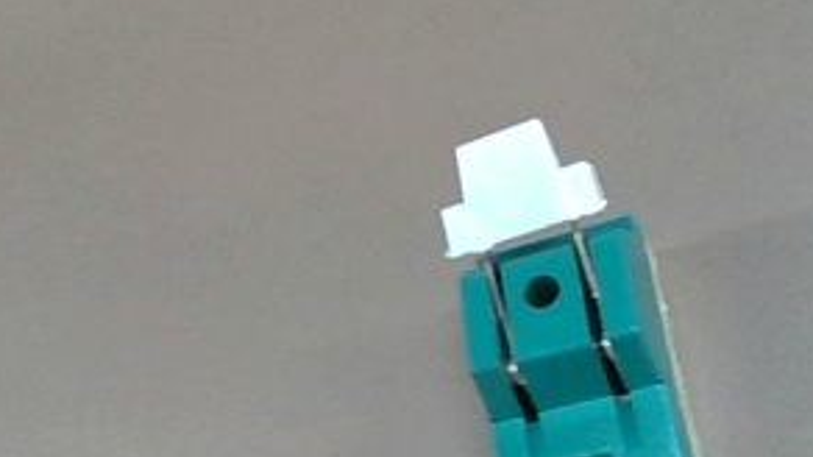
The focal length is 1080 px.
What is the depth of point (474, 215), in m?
0.263
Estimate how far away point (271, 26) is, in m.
0.413
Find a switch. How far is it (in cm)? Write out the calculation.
Pixel: (600, 452)
Opposite edges: (495, 447), (682, 404)
Size in pixels = √((682 − 495)² + (447 − 404)²) = 192 px
Physical size ≈ 4.4 cm
Distance from the camera = focal length × physical size ÷ size in pixels = 1080 × 4.4 ÷ 192 = 24.8 cm
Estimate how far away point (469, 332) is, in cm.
25.9
